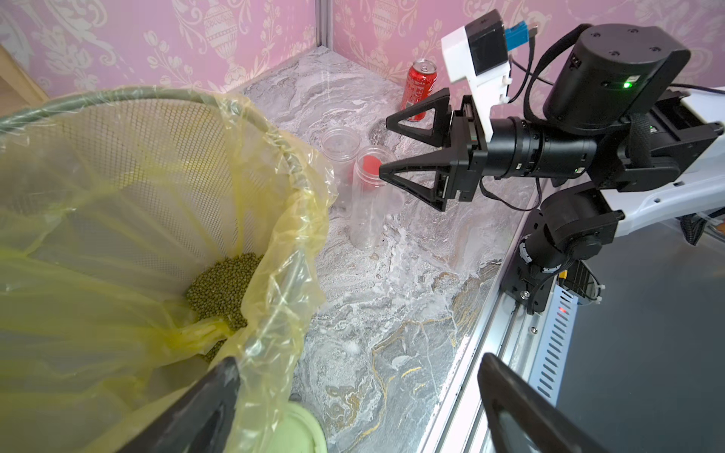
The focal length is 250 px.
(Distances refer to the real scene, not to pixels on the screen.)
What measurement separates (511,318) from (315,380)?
317 millimetres

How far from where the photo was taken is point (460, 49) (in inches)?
7.90

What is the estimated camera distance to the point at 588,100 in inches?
8.18

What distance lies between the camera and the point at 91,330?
0.217m

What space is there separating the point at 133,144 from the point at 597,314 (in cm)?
65.4

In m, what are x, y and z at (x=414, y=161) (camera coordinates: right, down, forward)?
(0.054, -0.057, 0.250)

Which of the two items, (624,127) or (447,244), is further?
(447,244)

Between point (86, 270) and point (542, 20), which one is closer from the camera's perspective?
point (86, 270)

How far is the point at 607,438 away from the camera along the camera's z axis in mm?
336

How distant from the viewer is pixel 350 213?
0.484 metres

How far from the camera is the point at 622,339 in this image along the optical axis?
403 millimetres

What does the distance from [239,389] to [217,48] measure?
2.330 ft

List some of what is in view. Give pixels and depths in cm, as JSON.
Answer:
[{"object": "pale-green lid", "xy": [304, 432], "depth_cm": 21.0}]

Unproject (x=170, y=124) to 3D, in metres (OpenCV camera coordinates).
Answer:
(-0.160, -0.078, 0.215)

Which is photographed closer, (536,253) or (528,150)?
(528,150)

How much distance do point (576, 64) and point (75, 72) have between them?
27.40 inches

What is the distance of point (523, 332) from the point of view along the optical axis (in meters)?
0.398

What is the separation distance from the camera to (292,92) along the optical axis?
658 mm
